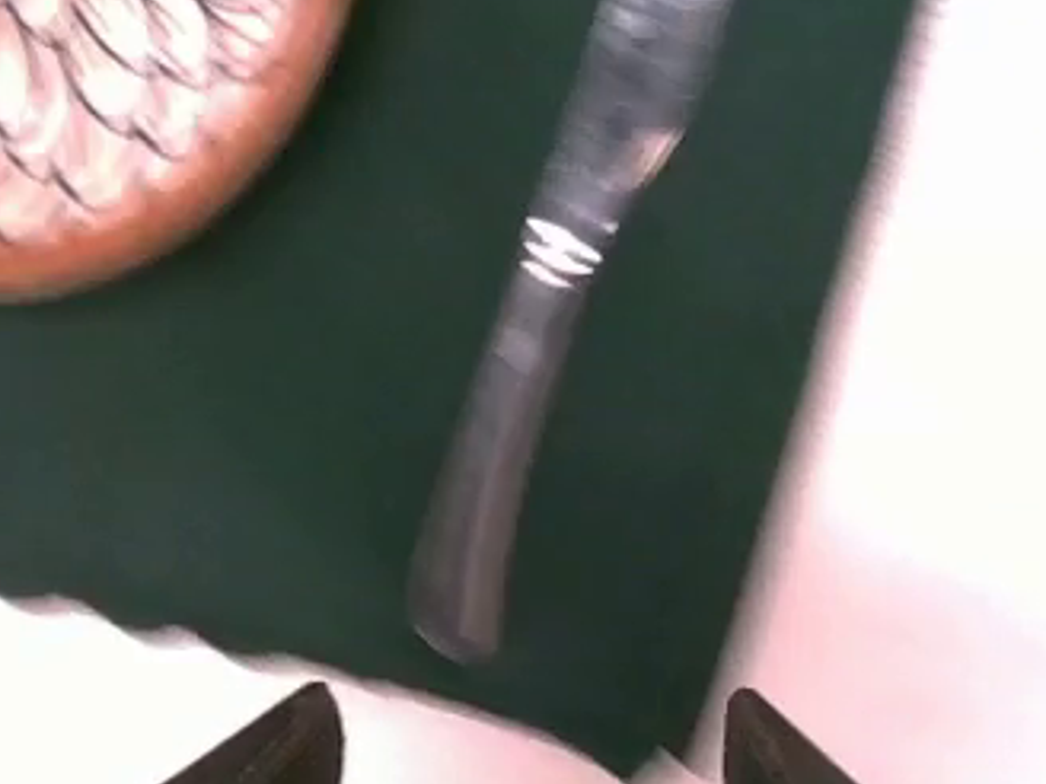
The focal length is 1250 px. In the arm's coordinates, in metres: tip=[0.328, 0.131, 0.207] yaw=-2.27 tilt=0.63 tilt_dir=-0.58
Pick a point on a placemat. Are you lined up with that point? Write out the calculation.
Placemat: pixel (192, 447)
Spot straight below the gripper: (620, 456)
Error right in the image: about -0.116 m
Error up in the image: about -0.001 m
Image right, in the arm's axes = (cos(yaw), sin(yaw)) = (cos(-2.27), sin(-2.27)) = (-0.644, -0.765)
Image up, in the arm's axes = (-sin(yaw), cos(yaw)) = (0.765, -0.644)
Move = error right * image right + error up * image up = -0.116 * (-0.644, -0.765) + (-0.001) * (0.765, -0.644) = (0.074, 0.089) m
Target = tip + move = (0.328, 0.131) + (0.074, 0.089) = (0.402, 0.220) m
Length of the move = sqrt(0.074^2 + 0.089^2) = 0.116 m
Lined up (within 0.02 m)? 0.116 >= 0.02, so no
